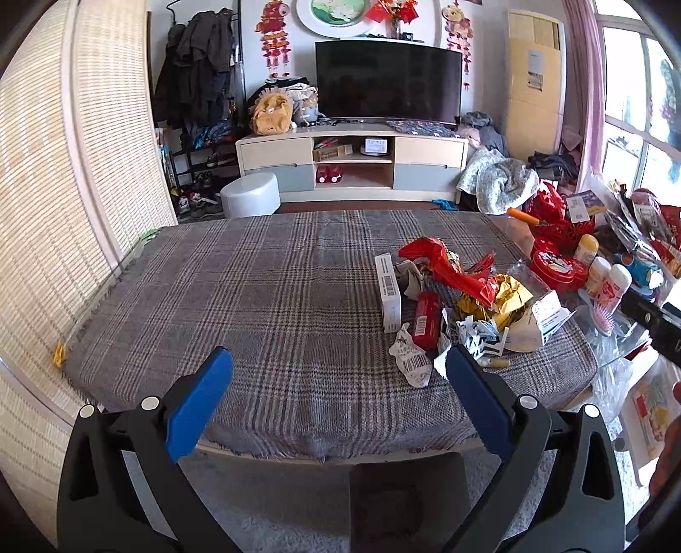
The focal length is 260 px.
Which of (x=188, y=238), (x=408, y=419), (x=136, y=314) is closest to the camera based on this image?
(x=408, y=419)

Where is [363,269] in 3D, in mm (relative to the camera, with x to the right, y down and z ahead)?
(39, -9, 466)

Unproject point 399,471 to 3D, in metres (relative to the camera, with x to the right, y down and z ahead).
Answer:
(0.093, 0.312, 0.324)

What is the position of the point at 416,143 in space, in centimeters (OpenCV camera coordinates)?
(45.0, -78.5, 138.6)

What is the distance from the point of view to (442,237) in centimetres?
54.9

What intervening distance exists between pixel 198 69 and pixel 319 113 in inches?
36.92

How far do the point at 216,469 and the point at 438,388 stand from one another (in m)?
0.585

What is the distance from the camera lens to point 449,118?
1603 mm

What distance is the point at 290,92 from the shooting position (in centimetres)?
140.6

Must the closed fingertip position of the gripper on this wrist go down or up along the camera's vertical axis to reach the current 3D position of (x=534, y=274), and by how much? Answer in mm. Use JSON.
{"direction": "up", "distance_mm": 35}

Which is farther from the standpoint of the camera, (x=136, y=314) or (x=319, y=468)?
(x=319, y=468)

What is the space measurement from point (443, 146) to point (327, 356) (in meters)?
1.525

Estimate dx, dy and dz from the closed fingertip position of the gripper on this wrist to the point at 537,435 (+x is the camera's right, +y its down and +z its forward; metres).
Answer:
(0.056, 0.011, -0.083)

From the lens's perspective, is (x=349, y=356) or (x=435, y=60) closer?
(x=349, y=356)

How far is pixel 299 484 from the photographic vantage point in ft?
1.508

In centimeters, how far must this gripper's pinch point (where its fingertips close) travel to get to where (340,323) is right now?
24.5

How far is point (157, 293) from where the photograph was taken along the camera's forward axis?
0.428 metres

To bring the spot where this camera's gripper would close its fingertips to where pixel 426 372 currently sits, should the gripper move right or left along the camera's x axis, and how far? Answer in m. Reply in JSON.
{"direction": "right", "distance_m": 0.099}

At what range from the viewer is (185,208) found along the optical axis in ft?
5.475

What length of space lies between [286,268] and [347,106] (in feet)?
5.357

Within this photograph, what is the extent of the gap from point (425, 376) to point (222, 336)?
0.933 feet

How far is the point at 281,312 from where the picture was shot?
0.391 meters

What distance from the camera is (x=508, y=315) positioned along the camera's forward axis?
0.306m

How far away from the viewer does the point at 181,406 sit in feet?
0.212

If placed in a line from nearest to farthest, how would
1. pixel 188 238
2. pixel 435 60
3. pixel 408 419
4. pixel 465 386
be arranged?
1. pixel 465 386
2. pixel 408 419
3. pixel 188 238
4. pixel 435 60

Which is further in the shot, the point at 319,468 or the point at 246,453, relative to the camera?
the point at 319,468

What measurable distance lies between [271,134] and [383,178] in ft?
2.577
